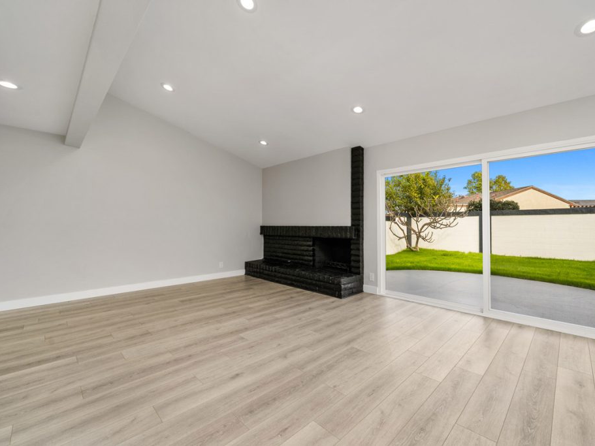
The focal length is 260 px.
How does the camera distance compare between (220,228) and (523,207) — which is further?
(220,228)

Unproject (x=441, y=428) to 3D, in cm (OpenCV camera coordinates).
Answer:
(80, 114, 141)

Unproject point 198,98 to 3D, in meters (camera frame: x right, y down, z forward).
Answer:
(-1.46, -1.86, 4.03)

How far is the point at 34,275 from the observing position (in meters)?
3.86

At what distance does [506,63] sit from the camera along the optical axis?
234cm

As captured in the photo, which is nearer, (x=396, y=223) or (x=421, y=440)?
(x=421, y=440)

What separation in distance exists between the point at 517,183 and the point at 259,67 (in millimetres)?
3373

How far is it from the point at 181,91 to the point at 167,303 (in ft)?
10.1

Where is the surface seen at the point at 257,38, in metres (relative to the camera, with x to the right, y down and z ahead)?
(-0.39, -1.86, 2.67)

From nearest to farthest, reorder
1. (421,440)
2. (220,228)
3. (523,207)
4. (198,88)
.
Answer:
(421,440)
(523,207)
(198,88)
(220,228)

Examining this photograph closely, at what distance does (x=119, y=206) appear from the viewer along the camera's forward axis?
14.7ft

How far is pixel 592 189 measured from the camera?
2.59m

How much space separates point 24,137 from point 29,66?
1.64m

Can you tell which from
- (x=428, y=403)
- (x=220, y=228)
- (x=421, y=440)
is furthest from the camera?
(x=220, y=228)

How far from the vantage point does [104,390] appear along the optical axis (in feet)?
6.09

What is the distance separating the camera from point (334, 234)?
4.60 metres

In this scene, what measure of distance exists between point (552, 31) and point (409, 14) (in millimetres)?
1128

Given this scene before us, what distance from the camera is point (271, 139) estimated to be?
15.9 ft

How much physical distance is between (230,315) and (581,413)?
3.12m

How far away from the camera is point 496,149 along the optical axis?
3051mm

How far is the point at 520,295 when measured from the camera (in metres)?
3.02

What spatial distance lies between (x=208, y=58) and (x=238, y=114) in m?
1.11
